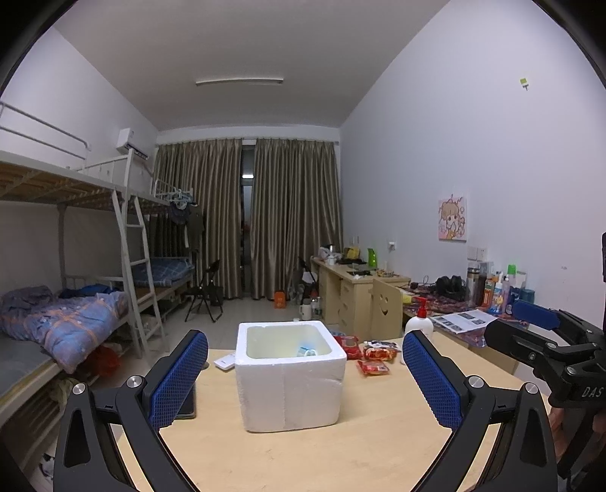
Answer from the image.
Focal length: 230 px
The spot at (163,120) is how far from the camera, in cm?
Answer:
284.7 cm
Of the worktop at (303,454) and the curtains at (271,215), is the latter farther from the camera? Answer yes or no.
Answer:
yes
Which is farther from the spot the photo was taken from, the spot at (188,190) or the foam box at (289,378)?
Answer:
the spot at (188,190)
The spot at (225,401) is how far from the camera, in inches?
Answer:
16.2 in
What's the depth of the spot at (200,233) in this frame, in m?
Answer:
3.428 m
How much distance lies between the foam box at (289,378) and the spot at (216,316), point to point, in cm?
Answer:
286.5 cm
